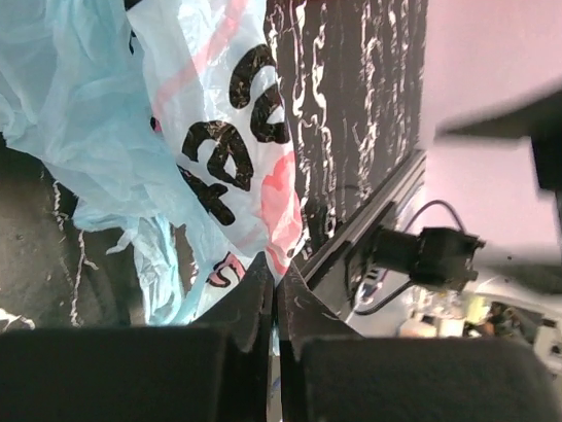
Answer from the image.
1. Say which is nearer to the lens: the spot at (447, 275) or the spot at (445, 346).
the spot at (445, 346)
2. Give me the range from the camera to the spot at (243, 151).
111 mm
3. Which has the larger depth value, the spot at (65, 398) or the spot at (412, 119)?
the spot at (412, 119)
